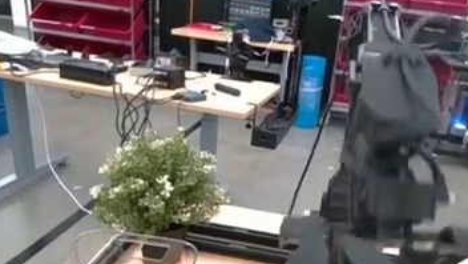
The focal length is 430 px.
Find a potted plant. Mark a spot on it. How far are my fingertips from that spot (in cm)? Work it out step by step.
Where the fingertips would meet: pixel (334, 258), depth ≈ 11.0 cm
Potted plant: pixel (160, 194), depth ≈ 61.6 cm
Ahead = object depth - fingertip depth = 61.6 - 11.0 = 50.6 cm
Right of the fingertips ≈ -20.3 cm
Down from the fingertips ≈ -0.3 cm
Total distance = sqrt(ahead^2 + right^2 + down^2) = sqrt(50.6^2 + (-20.3)^2 + (-0.3)^2) = 54.5 cm
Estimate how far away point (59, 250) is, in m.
2.119
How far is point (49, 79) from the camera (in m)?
2.043
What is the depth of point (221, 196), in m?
0.701
